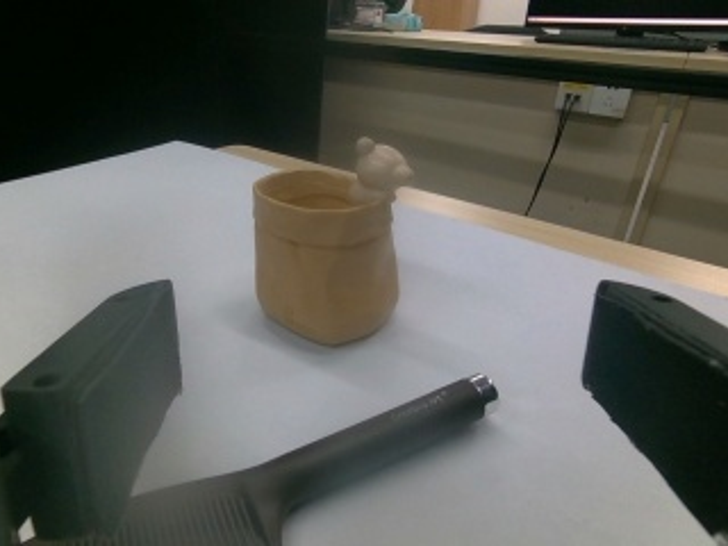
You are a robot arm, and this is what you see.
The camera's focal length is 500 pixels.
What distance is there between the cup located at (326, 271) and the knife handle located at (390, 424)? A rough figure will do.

around 8 cm

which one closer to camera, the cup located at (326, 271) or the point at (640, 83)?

the cup located at (326, 271)

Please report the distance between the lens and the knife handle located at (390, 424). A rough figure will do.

around 20 cm

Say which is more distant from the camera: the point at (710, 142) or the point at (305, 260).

the point at (710, 142)

